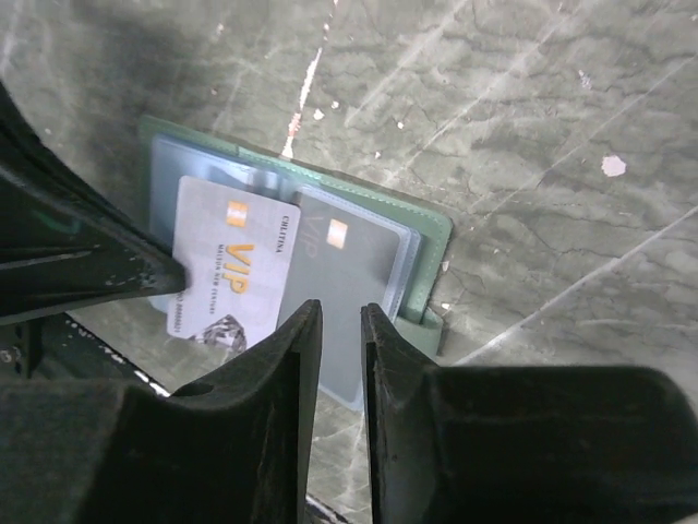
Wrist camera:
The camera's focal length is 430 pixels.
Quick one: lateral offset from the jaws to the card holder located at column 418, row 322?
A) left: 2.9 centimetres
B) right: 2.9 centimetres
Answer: B
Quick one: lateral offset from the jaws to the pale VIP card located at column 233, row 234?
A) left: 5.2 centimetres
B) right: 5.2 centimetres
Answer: A
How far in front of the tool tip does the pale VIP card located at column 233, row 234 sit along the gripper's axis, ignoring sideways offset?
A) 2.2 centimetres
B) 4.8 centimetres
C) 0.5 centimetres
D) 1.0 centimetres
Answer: B
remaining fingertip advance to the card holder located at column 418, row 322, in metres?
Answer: 0.013 metres.
